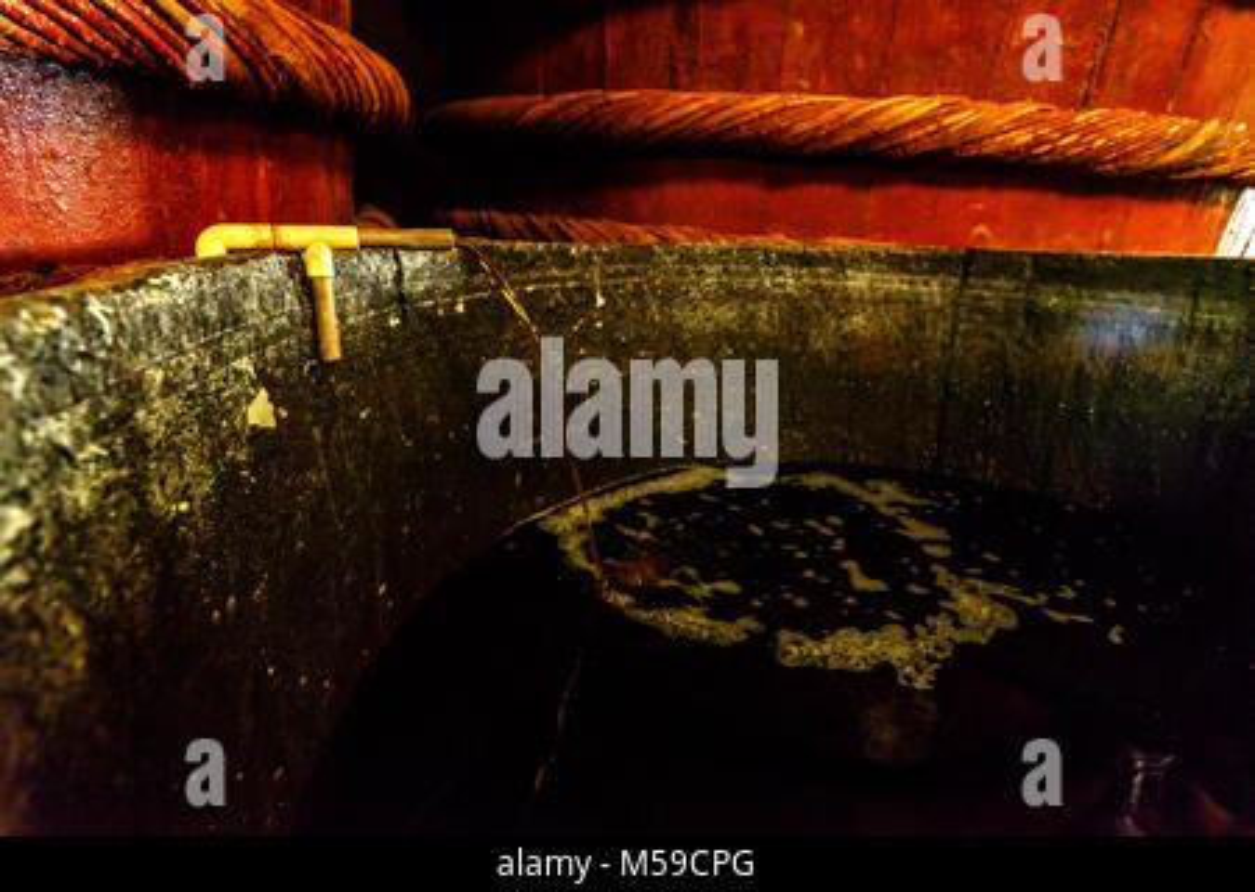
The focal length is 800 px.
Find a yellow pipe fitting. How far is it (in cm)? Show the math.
Pixel: (319, 257)
Opposite edges: (196, 252), (455, 246)
Size in the image = √((455 - 196)² + (252 - 246)²) = 259 px
Actual size ≈ 32.0 cm
Distance from the camera = focal length × actual size / size in the image = 800 × 32.0 / 259 = 98.8 cm
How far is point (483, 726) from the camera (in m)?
1.074
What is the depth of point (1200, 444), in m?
1.464
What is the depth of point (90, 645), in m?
0.681
